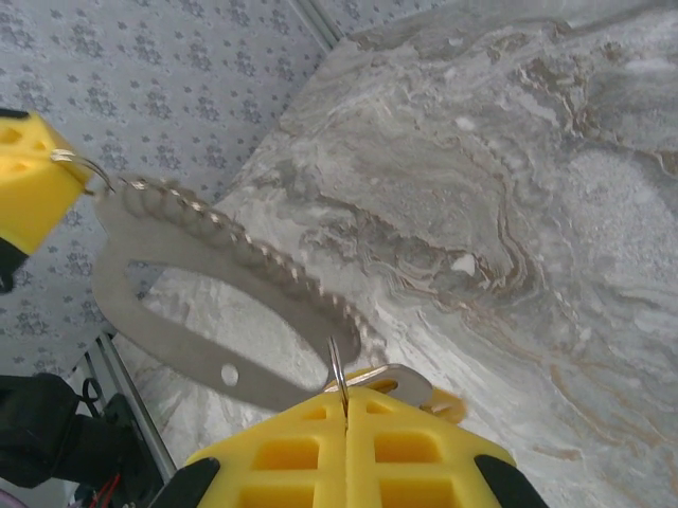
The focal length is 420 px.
Tell me which of pixel (60, 472) and pixel (174, 133) is more distant from the lens. Tell me briefly.
Of pixel (60, 472) and pixel (174, 133), the camera is farther from pixel (174, 133).
what's the gap in depth from pixel (340, 141) to pixel (216, 106)
Tell me briefly.
The range offset of pixel (216, 106) beyond pixel (340, 141) is 187 mm.
How far is pixel (25, 357) from where the picture was taken? Tell me briefly.
The depth of pixel (25, 357) is 661 mm.
What's the distance to pixel (453, 156) from the camera position? Tell me briefly.
Pixel (453, 156) is at a depth of 415 mm.
Work out how far pixel (309, 294) is from the camera's viewpoint. Tell me briefly.
The camera sees pixel (309, 294) at a depth of 175 mm.
How far is it from pixel (340, 141) over to pixel (174, 133)? Tell me briefly.
Pixel (174, 133) lies at a distance from pixel (340, 141) of about 335 mm.
